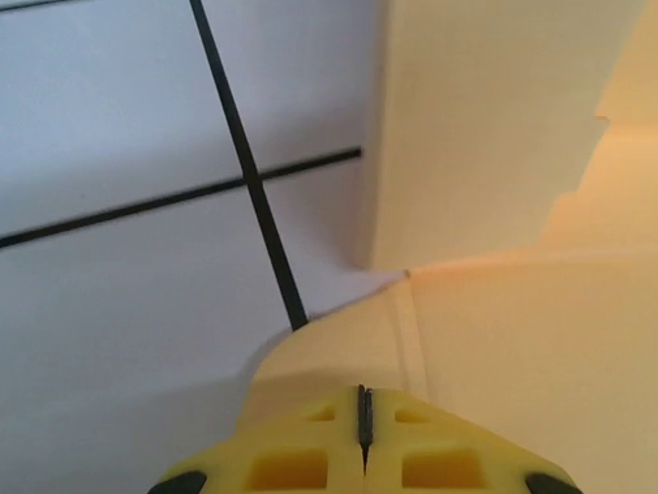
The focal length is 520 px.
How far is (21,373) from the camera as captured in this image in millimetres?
110

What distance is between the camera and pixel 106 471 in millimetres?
100

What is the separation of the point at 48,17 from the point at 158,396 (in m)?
0.140

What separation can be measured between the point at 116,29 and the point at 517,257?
0.480 ft

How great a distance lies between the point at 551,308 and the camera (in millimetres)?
115

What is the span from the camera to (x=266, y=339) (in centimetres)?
11.3

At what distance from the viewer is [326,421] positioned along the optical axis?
8.0 centimetres

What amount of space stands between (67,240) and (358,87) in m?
0.091

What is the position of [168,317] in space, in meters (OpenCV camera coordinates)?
(-0.035, 0.015, 0.116)

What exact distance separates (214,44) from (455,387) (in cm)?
12.9

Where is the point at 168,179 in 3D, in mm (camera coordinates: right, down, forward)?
(-42, -18, 137)

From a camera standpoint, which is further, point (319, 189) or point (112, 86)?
point (112, 86)

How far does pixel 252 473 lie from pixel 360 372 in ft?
0.139

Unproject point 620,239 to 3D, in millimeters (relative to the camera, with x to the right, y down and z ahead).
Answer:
(73, -2, 124)

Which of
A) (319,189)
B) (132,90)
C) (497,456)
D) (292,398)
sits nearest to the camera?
(497,456)

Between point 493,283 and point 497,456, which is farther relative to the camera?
point 493,283

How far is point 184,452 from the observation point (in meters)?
0.101

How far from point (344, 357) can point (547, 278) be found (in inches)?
2.04

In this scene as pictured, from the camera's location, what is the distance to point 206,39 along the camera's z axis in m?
0.168

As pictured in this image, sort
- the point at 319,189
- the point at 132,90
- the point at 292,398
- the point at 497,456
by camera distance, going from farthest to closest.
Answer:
the point at 132,90 → the point at 319,189 → the point at 292,398 → the point at 497,456

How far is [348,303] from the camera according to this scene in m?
0.117

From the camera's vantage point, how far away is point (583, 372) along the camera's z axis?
10.7cm
